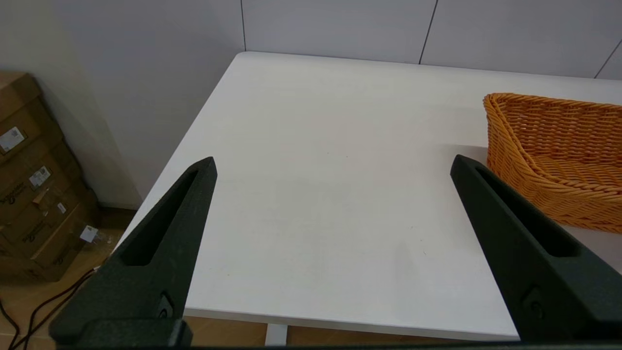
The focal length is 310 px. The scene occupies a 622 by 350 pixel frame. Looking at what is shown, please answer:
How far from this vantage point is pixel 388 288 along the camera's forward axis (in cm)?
30.6

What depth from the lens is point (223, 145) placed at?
450 mm

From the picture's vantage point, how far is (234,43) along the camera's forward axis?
0.685m

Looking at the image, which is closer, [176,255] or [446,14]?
[176,255]

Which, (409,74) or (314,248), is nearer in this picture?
(314,248)

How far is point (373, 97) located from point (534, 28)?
1.270ft

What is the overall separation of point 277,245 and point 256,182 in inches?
3.96

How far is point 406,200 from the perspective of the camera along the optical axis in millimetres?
395

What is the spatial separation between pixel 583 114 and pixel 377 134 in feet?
0.909

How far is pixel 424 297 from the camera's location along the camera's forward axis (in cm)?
30.1

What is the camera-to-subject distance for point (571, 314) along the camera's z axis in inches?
2.54

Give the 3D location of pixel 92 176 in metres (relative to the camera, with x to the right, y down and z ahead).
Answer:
(-0.726, -0.008, 1.008)

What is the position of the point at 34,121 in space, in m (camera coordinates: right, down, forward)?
(-0.730, -0.150, 0.805)

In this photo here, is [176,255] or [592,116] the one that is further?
[592,116]

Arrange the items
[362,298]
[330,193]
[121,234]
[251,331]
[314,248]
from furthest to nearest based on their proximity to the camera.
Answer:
1. [121,234]
2. [251,331]
3. [330,193]
4. [314,248]
5. [362,298]

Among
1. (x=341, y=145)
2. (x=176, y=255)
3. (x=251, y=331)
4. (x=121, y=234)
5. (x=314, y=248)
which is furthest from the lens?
(x=121, y=234)

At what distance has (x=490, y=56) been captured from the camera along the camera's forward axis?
690 millimetres

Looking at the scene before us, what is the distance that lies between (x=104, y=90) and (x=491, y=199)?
928 mm

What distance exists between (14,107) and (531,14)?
118.0 centimetres

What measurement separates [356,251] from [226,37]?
0.568 metres

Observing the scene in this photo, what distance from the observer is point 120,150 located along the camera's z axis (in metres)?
0.917

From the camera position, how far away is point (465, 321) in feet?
0.939

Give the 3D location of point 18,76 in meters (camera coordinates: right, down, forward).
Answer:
(-0.722, -0.249, 0.756)
